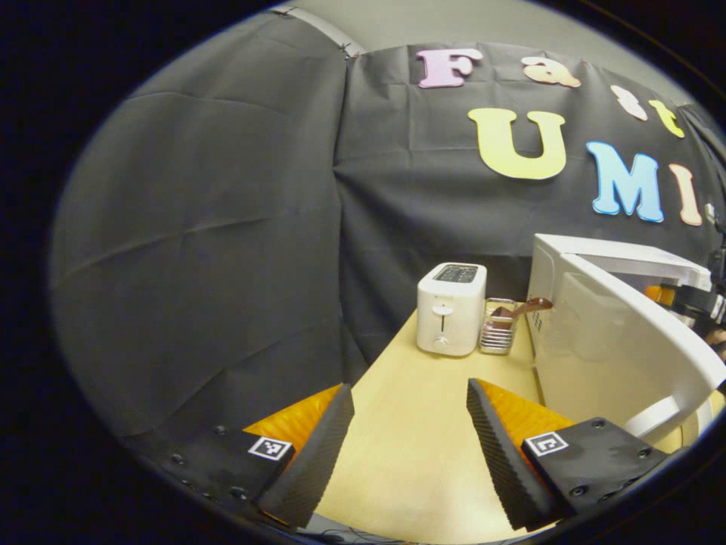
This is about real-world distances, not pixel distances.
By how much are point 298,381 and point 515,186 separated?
3.306ft

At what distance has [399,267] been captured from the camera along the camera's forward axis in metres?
0.860

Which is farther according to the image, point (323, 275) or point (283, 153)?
point (323, 275)

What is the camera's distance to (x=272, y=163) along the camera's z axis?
1.946ft

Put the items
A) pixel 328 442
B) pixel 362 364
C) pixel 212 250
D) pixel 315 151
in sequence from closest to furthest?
pixel 328 442, pixel 212 250, pixel 315 151, pixel 362 364

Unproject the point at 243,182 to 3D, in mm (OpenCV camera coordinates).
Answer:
(-317, -260, 533)

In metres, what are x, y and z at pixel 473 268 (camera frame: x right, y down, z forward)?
(0.281, -0.013, 0.575)

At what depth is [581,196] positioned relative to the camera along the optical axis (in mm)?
522

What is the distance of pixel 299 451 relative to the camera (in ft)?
0.219

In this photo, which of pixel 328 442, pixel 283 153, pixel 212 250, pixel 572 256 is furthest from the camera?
pixel 283 153

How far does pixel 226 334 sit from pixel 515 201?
36.89 inches

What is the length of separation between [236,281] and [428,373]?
50.1 cm

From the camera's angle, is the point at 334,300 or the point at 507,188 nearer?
the point at 507,188

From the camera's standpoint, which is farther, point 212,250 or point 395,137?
point 395,137

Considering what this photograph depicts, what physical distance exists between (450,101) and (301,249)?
0.808 m

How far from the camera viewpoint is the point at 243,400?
531mm

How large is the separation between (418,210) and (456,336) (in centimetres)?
49.7

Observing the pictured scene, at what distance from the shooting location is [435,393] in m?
0.372

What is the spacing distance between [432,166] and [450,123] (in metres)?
0.213

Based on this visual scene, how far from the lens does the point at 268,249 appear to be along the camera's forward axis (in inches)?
24.55

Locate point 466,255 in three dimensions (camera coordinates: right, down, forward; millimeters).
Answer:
(339, -66, 747)

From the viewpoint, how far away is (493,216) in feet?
2.221

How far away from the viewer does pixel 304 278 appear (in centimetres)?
73.7
